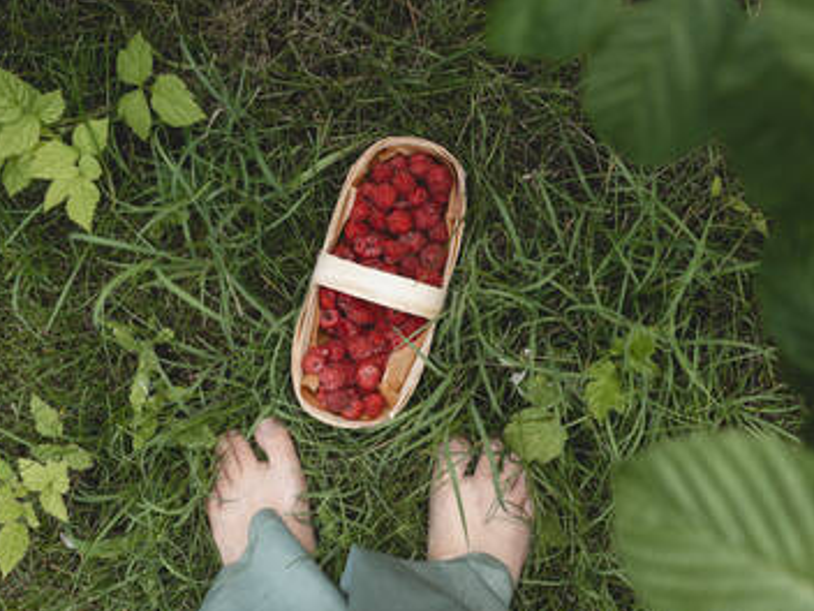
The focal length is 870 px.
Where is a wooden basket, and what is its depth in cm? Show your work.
Pixel: (380, 285)
Edges: (345, 427), (417, 137)
Size in the image = sqrt((417 - 345)^2 + (427 - 137)^2) = 299 px
Physical size: about 27.2 cm
Depth = focal length * physical size / size in the image = 870 * 27.2 / 299 = 79.1 cm
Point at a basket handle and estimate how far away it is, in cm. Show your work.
Pixel: (378, 285)
Edges: (315, 267), (442, 306)
Size in the image = sqrt((442 - 315)^2 + (306 - 267)^2) = 133 px
Physical size: about 12.1 cm
Depth = focal length * physical size / size in the image = 870 * 12.1 / 133 = 79.2 cm
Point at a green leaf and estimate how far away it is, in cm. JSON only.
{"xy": [752, 554], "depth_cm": 31.8}
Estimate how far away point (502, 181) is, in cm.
84.8
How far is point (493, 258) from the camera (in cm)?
85.5
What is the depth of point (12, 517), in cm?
86.2
